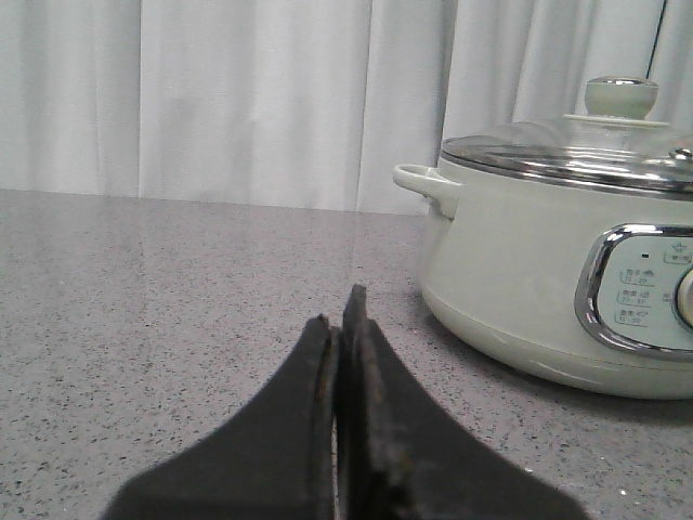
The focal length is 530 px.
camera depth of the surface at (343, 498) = 9.4 centimeters
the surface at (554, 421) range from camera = 30.2 centimeters
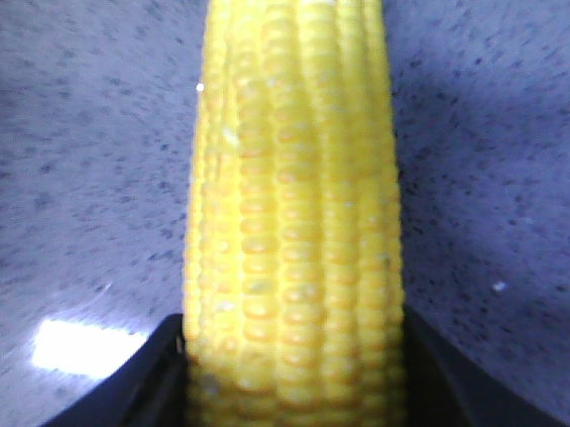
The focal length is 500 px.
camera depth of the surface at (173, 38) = 18.4 centimeters
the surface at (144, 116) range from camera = 18.3 centimeters
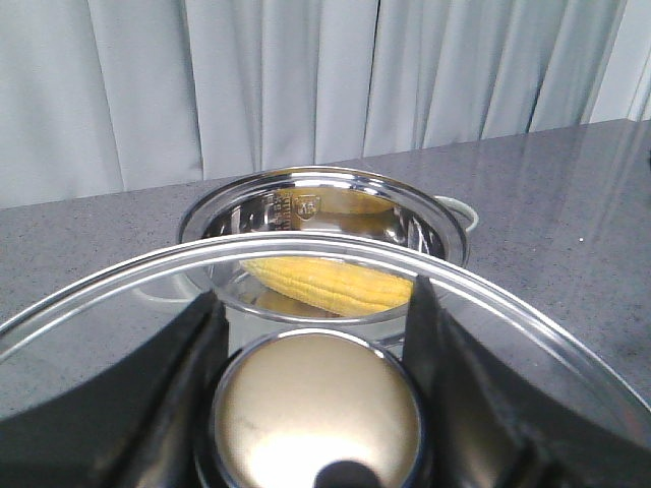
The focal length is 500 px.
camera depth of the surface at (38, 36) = 59.5 centimeters
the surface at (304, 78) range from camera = 77.4 centimeters
